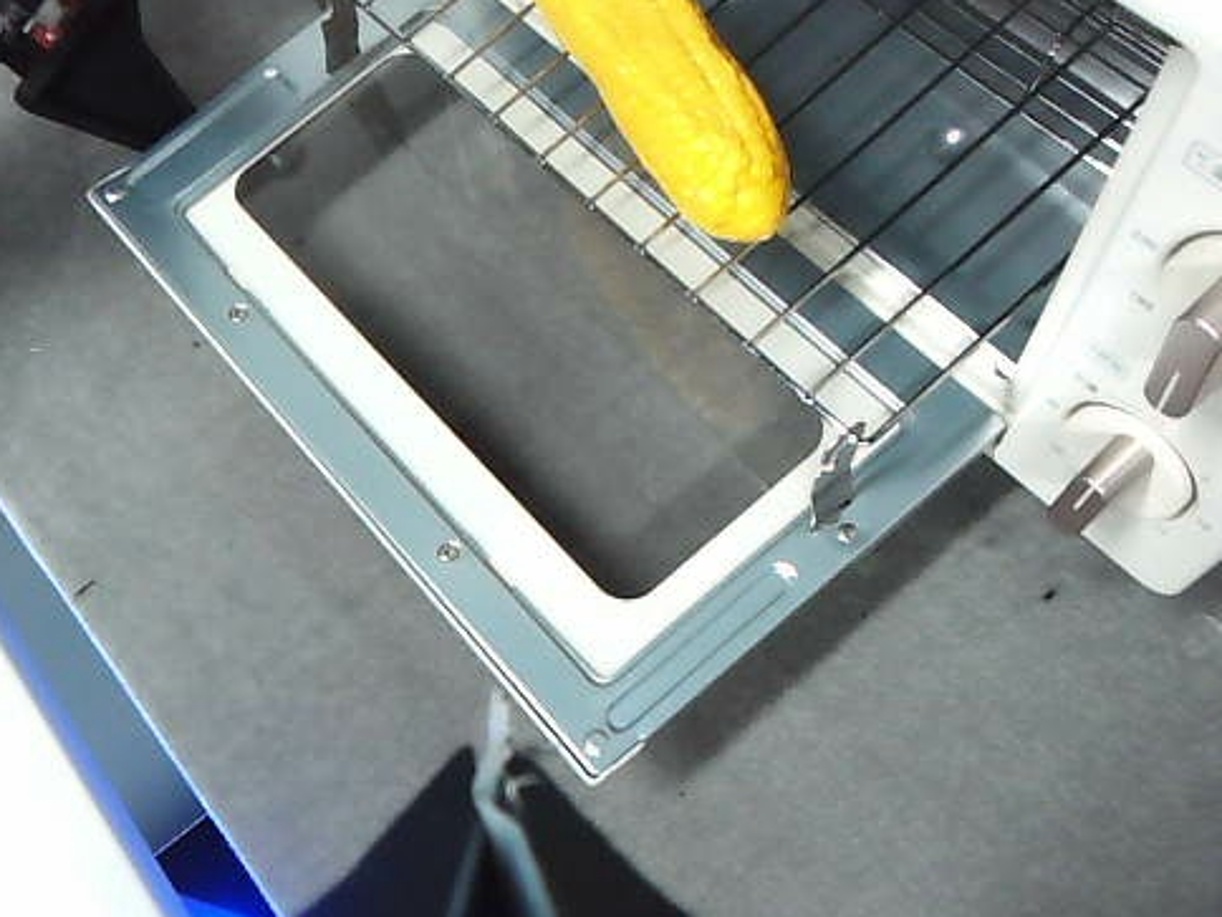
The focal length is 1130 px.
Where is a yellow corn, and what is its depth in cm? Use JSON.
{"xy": [622, 13], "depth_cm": 32.2}
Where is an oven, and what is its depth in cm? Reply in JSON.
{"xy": [622, 430], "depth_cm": 40.7}
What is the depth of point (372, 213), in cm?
45.5
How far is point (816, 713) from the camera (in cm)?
36.4
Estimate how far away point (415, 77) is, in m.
0.47
